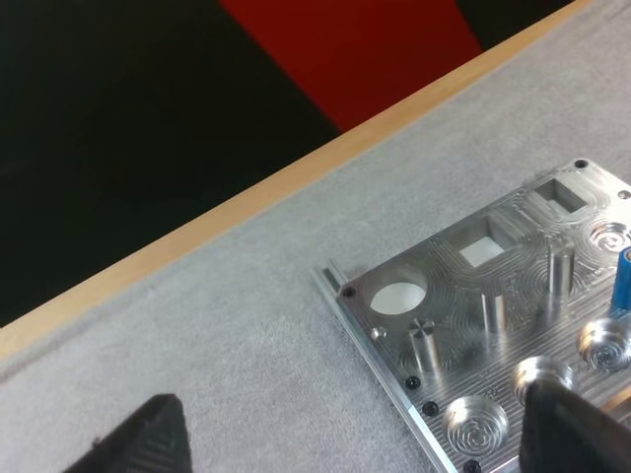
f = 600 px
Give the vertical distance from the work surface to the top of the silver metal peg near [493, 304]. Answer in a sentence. Measured up from the work surface, the highest point of the silver metal peg near [493, 304] is at 9.8 centimetres.
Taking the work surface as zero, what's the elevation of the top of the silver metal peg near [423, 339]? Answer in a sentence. The top of the silver metal peg near [423, 339] is 10.2 centimetres above the work surface.
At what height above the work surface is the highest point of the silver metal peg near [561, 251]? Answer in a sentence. Measured up from the work surface, the highest point of the silver metal peg near [561, 251] is at 10.0 centimetres.
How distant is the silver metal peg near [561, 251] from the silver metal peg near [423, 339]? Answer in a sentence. Measured in 3D, the distance from the silver metal peg near [423, 339] to the silver metal peg near [561, 251] is 10.9 centimetres.
